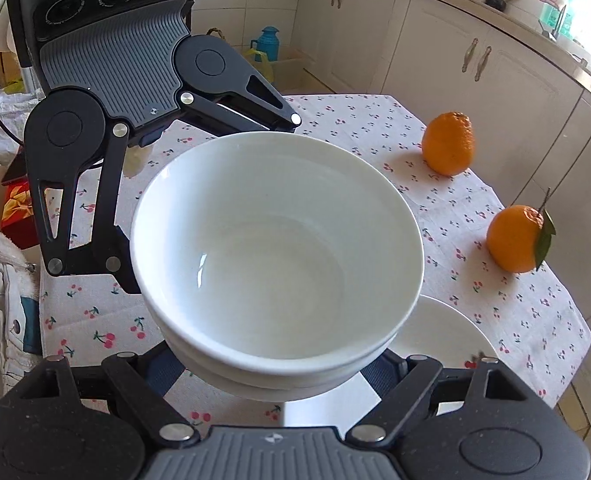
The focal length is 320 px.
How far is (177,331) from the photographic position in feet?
0.265

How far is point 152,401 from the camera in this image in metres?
0.063

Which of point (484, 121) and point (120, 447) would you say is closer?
point (120, 447)

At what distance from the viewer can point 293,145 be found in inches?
5.49

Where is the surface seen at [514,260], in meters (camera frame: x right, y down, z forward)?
(0.254, 0.019, 0.314)

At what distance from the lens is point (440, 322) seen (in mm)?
234

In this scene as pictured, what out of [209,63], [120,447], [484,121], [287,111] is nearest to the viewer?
[120,447]

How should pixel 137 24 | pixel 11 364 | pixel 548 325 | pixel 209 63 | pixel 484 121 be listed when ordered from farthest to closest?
pixel 484 121, pixel 548 325, pixel 11 364, pixel 209 63, pixel 137 24

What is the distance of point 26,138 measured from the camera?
0.102m

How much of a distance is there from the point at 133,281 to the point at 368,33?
4.967ft

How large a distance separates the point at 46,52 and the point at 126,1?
4.3 cm

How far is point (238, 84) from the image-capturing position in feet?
0.544

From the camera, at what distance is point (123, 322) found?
0.220 m

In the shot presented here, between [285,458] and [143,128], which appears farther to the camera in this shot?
[143,128]

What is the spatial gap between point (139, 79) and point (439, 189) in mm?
388

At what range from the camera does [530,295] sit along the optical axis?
32.8 cm

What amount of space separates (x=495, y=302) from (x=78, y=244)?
43.2 centimetres

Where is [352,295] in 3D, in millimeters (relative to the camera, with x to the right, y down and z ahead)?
(23, 22, 130)

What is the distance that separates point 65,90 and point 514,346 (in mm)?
417

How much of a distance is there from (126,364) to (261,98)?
15.9 centimetres

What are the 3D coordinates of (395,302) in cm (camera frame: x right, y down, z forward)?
(3.4, 2.0, 10.5)

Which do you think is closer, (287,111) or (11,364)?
(287,111)

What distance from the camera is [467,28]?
0.822 meters
